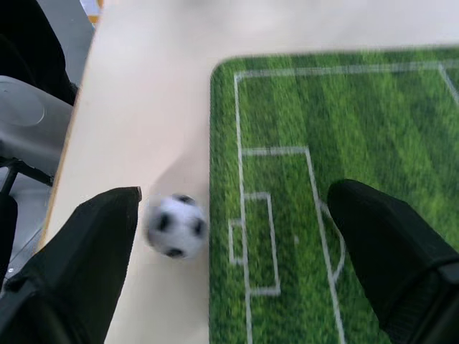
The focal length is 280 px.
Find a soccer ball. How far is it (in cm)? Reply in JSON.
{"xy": [176, 226], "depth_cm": 9.2}
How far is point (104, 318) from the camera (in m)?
0.070
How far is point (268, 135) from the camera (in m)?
0.127
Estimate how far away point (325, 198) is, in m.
0.113
